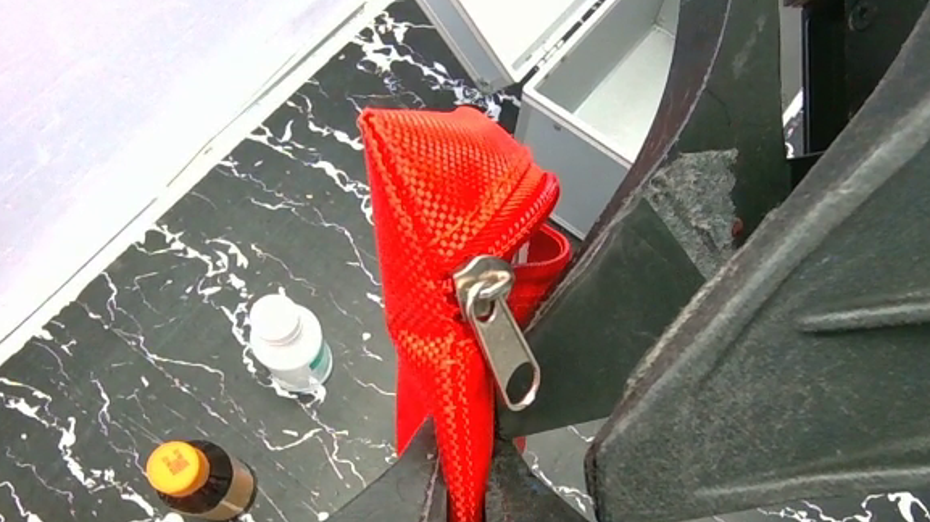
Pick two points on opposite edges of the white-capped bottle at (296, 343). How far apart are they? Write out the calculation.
Actual span ≈ 4.3 cm
Edge pixels: (260, 361), (321, 331)
Apparent span = √((321 − 260)² + (361 − 331)²) = 68 px
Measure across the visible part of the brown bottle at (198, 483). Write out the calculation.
Actual span ≈ 4.2 cm
Edge pixels: (184, 512), (217, 446)
Apparent span = √((217 − 184)² + (512 − 446)²) = 74 px
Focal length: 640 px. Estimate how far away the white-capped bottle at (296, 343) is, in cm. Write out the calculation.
Distance = focal length × actual span / apparent span = 640 × 4.3 / 68 = 40.5 cm
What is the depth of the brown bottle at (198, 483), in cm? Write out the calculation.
Distance = focal length × actual span / apparent span = 640 × 4.2 / 74 = 36.3 cm
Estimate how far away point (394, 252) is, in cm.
9.4
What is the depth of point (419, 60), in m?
0.578
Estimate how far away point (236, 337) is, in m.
0.475
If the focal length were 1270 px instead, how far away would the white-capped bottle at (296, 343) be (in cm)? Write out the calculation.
Distance = focal length × actual span / apparent span = 1270 × 4.3 / 68 = 80.3 cm
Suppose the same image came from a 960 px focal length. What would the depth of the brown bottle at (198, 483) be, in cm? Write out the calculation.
Distance = focal length × actual span / apparent span = 960 × 4.2 / 74 = 54.5 cm
